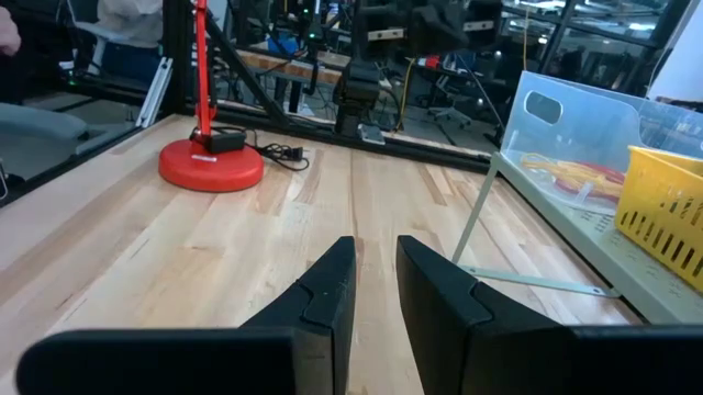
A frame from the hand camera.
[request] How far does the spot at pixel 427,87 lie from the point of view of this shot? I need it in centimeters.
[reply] ~438.5cm
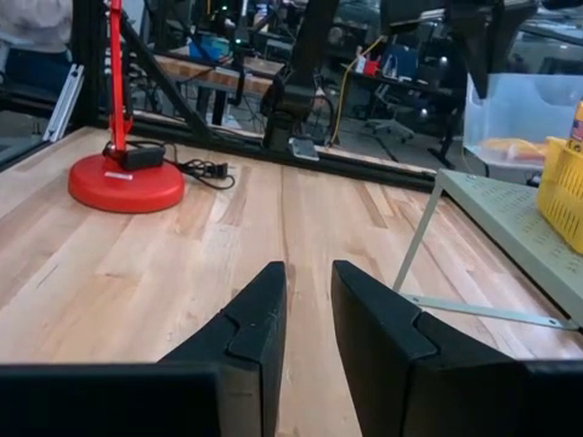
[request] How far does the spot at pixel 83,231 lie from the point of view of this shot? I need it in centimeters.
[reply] ~42.4cm
